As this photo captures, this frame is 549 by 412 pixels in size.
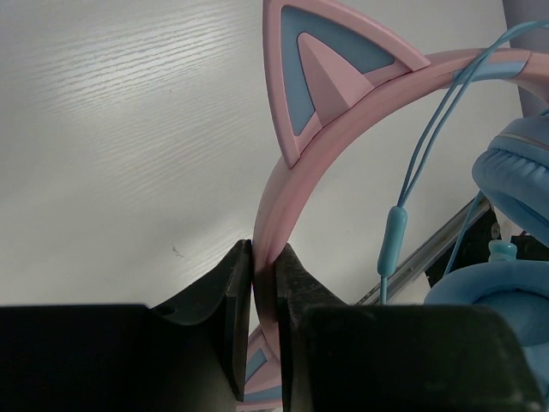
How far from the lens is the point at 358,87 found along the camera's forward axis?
0.102m

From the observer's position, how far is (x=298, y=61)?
9.8cm

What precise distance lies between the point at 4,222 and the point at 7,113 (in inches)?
3.17

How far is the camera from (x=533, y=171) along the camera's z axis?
0.124 metres

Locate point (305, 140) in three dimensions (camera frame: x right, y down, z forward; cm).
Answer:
(0.9, -2.3, 10.8)

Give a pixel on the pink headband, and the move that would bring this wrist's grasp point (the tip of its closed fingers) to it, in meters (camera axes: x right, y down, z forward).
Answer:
(283, 197), offset (0.008, -0.021, -0.036)

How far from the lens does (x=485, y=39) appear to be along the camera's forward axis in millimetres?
546

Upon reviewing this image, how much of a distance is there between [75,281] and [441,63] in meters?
0.296

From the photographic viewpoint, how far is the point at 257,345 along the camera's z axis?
0.461 ft

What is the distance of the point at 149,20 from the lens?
28.9 centimetres

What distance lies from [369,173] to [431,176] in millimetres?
132

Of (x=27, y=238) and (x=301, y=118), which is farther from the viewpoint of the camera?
(x=27, y=238)

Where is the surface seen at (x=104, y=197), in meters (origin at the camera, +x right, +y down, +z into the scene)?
(-0.145, -0.011, 0.281)

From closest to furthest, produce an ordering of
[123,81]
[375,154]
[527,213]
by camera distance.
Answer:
[527,213] < [123,81] < [375,154]

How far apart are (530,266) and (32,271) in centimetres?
33.5

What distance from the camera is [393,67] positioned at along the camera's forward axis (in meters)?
0.101

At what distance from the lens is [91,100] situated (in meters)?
0.271

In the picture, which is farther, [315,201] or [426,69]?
[315,201]
